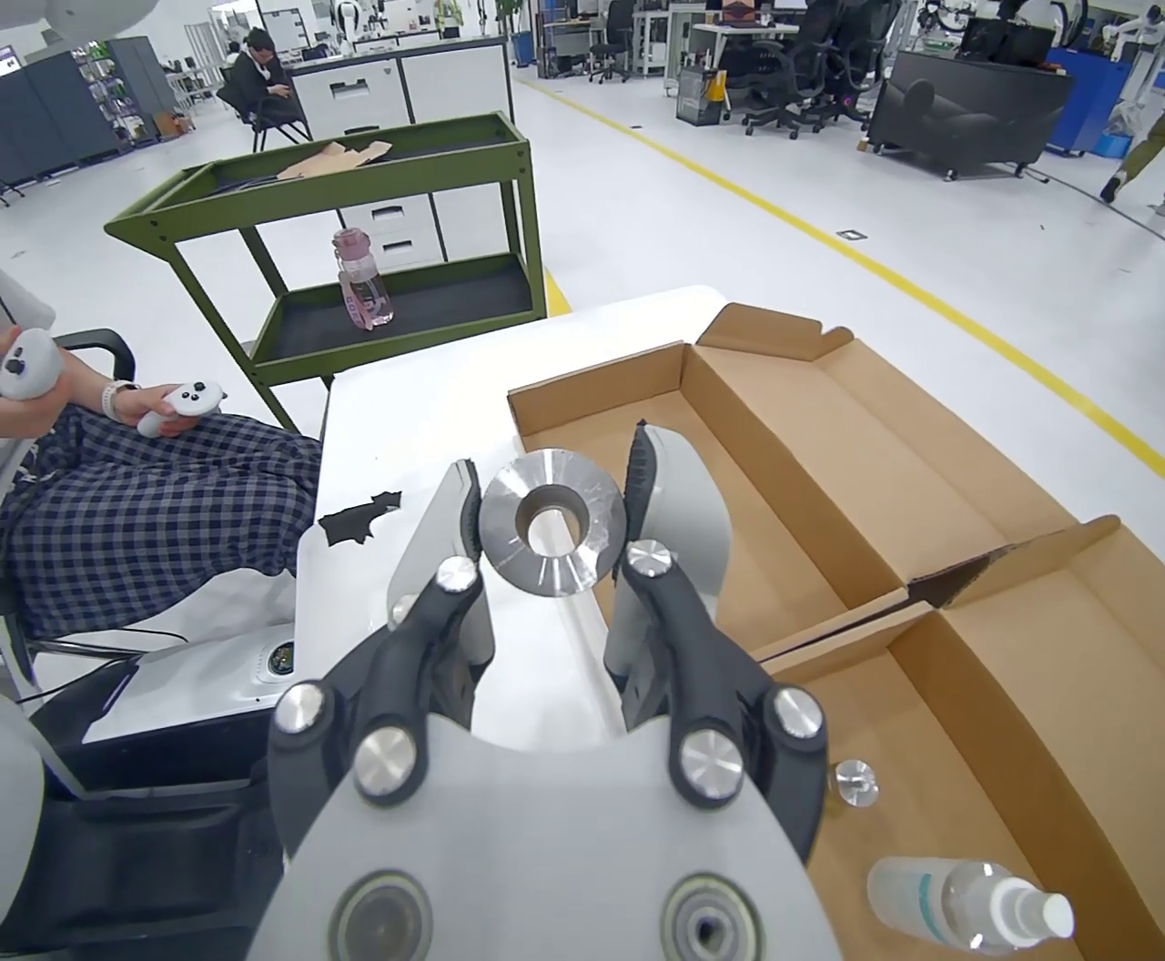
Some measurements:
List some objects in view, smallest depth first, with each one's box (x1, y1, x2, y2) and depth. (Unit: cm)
small metal cylinder: [828, 759, 879, 810]; 23.0 cm
cardboard box: [511, 305, 1165, 961]; 24.6 cm
pink water bottle: [332, 228, 394, 330]; 101.7 cm
green utility cart: [106, 113, 547, 430]; 102.9 cm
white drawer cabinet: [294, 58, 410, 140]; 135.1 cm
white drawer cabinet: [400, 46, 511, 123]; 141.4 cm
white drawer cabinet: [341, 195, 443, 272]; 177.5 cm
black office chair: [826, 0, 901, 129]; 274.3 cm
black office chair: [742, 0, 841, 139]; 292.0 cm
black office chair: [216, 70, 310, 153]; 327.2 cm
black office chair: [588, 0, 634, 84]; 445.9 cm

